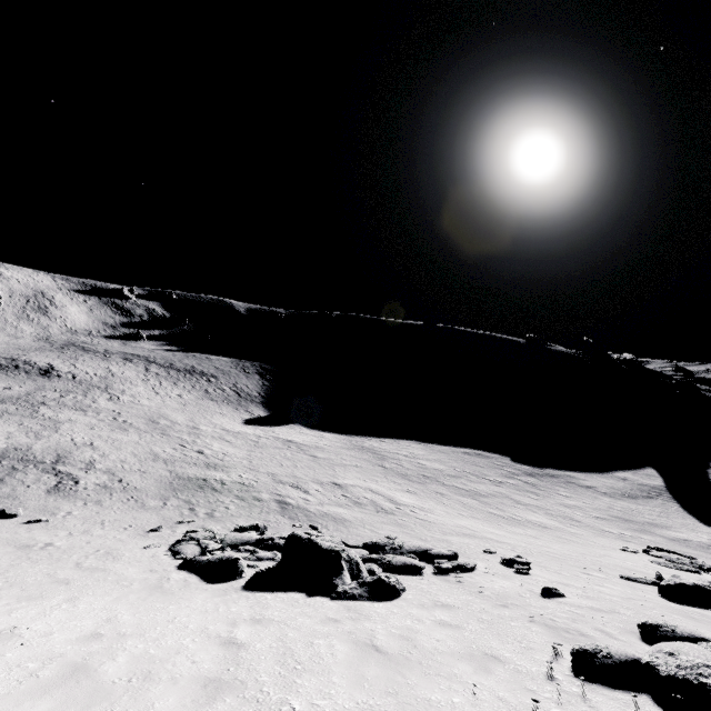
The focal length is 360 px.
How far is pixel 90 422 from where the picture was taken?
3123 cm

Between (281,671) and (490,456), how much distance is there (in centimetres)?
4529

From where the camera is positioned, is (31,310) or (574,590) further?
(31,310)

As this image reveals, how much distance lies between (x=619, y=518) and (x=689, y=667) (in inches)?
1200

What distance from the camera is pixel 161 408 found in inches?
1699

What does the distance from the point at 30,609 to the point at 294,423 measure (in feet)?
153

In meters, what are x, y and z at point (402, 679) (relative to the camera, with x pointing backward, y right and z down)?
(-5.11, 0.68, 4.65)

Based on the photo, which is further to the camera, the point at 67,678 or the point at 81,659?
the point at 81,659

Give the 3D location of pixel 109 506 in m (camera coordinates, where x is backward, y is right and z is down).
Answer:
(-17.09, -11.83, 7.24)

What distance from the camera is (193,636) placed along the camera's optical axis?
6172mm

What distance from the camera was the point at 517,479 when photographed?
37031mm

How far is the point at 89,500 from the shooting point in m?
17.5

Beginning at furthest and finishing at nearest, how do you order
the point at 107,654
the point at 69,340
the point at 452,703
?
1. the point at 69,340
2. the point at 107,654
3. the point at 452,703

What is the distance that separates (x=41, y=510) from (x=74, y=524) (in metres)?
2.55

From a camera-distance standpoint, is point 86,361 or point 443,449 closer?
point 443,449

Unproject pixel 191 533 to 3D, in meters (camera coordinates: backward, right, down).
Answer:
(-13.74, -6.33, 6.89)

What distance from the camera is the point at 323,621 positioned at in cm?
707

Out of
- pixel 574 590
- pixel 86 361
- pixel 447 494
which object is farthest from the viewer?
pixel 86 361

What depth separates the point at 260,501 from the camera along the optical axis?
2047cm

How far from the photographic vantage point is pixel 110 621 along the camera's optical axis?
6.62 m

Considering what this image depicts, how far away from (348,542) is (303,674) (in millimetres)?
8696

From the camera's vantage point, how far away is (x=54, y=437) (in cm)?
2608

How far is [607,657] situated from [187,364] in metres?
71.1
